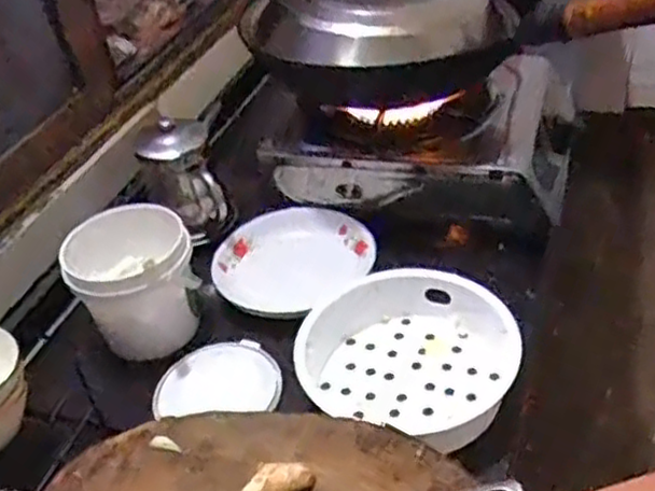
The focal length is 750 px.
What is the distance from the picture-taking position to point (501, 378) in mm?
723

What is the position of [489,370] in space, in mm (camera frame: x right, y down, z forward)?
(162, 126, 742)

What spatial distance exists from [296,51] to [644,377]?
1.336 metres

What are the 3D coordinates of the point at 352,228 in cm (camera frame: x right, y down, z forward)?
(3.0, -2.0, 88.9)

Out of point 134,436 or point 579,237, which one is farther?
point 579,237

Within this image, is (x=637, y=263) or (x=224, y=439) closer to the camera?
(x=224, y=439)

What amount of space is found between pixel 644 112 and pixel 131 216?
1.548m

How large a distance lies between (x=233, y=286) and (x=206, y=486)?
0.931 ft

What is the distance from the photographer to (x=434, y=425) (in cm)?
69.0

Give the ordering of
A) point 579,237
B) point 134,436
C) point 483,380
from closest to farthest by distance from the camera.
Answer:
point 134,436
point 483,380
point 579,237

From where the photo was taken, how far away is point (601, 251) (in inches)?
71.52

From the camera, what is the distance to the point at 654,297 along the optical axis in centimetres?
179.6

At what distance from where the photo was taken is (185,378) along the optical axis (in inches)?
29.71

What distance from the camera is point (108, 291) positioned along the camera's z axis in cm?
73.4

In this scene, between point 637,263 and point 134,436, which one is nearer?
point 134,436

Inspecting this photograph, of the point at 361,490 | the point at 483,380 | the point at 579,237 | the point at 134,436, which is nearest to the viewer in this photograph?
the point at 361,490

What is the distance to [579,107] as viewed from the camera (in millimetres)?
1931

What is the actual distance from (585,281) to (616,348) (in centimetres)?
17.7

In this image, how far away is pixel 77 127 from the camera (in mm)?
908

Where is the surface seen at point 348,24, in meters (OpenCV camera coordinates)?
(0.022, -0.234, 0.791)

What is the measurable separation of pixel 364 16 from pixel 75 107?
37.1cm

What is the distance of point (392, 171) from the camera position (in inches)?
33.93

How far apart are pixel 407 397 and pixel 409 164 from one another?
276 millimetres
